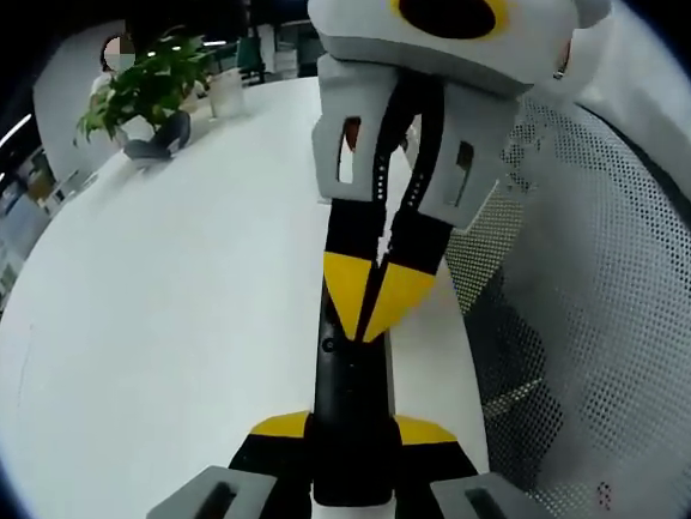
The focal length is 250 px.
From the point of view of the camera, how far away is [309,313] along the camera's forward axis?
17.0 centimetres

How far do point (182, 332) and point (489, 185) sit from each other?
8.50 inches

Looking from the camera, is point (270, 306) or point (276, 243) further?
point (276, 243)

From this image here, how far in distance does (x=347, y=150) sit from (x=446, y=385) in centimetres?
32.0

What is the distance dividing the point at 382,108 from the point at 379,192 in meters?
0.038

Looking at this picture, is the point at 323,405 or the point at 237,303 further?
the point at 237,303

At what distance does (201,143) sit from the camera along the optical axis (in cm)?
44.8

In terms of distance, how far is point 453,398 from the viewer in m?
0.126

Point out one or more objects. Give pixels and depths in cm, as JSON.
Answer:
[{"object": "white cup", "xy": [225, 95], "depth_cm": 48.7}]

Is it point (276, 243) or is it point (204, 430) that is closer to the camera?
point (204, 430)

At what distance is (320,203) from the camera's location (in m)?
0.253

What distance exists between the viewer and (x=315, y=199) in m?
0.260

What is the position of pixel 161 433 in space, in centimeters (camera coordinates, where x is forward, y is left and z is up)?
(10.5, 12.8, -11.1)

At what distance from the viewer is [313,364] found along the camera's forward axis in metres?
0.145

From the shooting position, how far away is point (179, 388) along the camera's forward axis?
12.9cm

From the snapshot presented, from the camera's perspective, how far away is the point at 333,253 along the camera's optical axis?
118 mm

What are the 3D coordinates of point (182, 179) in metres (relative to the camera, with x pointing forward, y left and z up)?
(0.331, 0.260, 0.136)

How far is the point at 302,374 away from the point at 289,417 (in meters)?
0.050
